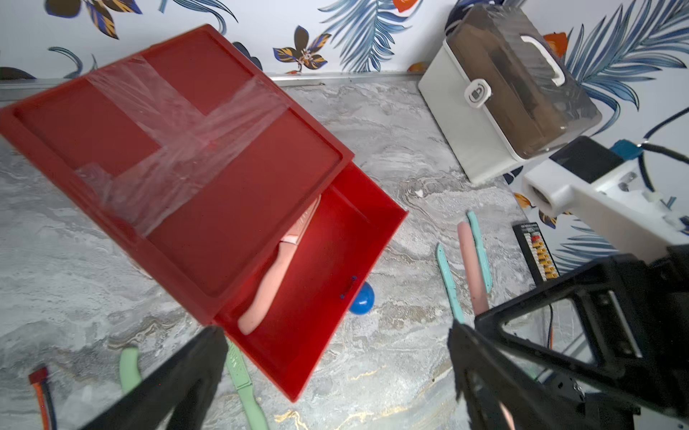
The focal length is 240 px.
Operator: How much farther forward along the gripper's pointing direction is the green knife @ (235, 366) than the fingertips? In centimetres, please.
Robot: 13.9 centimetres.
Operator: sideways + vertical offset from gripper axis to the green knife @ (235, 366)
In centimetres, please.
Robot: 14.3 centimetres left; 24.9 centimetres down.
